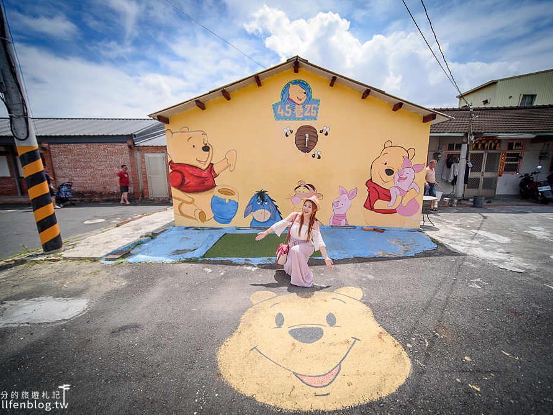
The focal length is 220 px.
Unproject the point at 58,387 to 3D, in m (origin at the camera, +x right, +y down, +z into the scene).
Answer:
(-2.06, 1.70, 2.15)

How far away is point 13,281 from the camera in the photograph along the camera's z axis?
409 centimetres

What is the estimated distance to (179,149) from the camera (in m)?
6.34

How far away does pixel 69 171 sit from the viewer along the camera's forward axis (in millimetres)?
12576

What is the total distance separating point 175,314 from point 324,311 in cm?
211

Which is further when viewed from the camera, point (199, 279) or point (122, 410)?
point (199, 279)

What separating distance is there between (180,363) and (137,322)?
1078mm

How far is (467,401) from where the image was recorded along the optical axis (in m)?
1.85

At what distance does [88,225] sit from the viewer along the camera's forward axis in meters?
7.74

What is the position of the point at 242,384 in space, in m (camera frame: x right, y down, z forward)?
(-0.31, 1.68, 2.10)

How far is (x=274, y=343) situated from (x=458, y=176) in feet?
41.3

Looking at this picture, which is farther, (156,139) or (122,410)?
(156,139)

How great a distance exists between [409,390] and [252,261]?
3.26m

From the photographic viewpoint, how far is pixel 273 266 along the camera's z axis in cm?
454

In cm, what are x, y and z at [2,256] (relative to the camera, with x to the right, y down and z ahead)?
(-612, 110, 513)

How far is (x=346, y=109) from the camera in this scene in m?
5.95

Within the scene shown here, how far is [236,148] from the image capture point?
626 cm

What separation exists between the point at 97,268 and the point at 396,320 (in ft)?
17.9

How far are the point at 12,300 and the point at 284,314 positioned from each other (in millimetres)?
4176

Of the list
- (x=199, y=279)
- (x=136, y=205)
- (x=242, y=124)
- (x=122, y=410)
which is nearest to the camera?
(x=122, y=410)

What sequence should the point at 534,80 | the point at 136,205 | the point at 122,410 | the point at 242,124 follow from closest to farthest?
the point at 122,410 → the point at 242,124 → the point at 136,205 → the point at 534,80

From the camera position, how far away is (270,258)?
4821 mm

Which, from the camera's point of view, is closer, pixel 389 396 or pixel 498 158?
pixel 389 396
